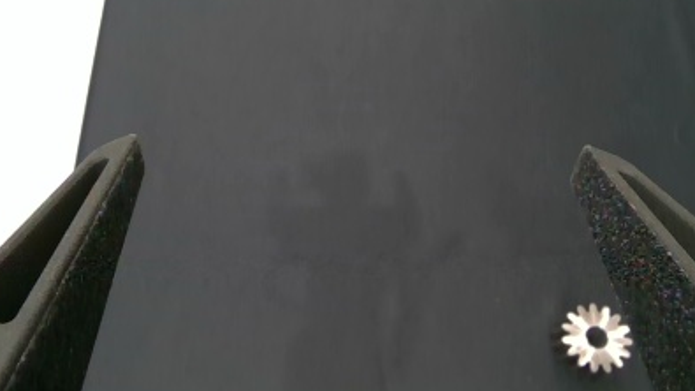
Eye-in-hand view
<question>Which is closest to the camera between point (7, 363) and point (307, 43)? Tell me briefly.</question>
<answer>Point (7, 363), by the look of it.</answer>
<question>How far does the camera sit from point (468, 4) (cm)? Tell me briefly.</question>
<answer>Roughly 60.6 cm.</answer>
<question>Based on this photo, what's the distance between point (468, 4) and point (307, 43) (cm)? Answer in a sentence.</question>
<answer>It's about 17.6 cm.</answer>
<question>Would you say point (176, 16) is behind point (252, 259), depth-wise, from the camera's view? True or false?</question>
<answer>true</answer>
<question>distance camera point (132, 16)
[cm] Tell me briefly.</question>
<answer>61.3 cm, roughly.</answer>
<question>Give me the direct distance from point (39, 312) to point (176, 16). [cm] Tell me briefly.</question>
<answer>Approximately 59.4 cm.</answer>
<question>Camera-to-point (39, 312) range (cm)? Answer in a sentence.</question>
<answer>It's about 7.6 cm away.</answer>
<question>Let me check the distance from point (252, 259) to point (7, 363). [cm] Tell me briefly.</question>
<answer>roughly 43.8 cm</answer>
